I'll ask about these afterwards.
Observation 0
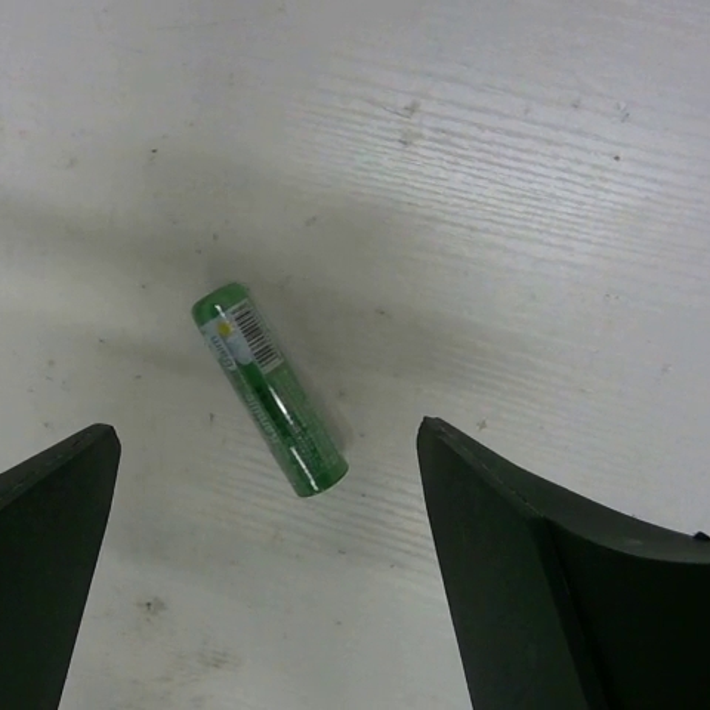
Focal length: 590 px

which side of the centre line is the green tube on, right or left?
Left.
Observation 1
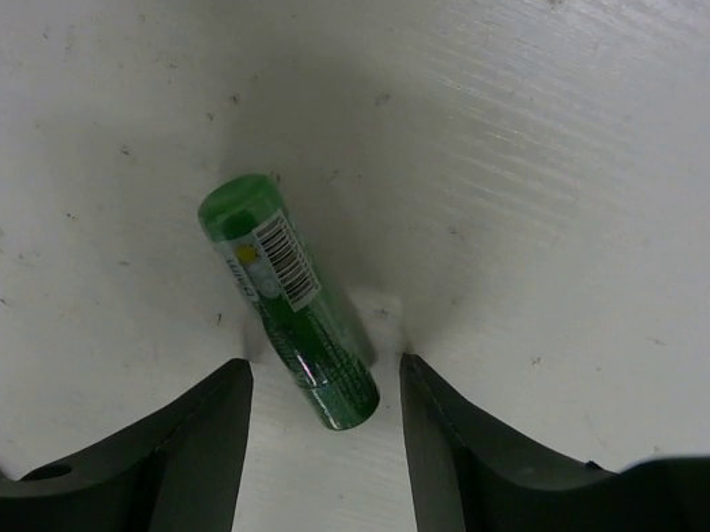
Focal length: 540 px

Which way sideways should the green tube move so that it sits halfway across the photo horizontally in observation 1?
Right.
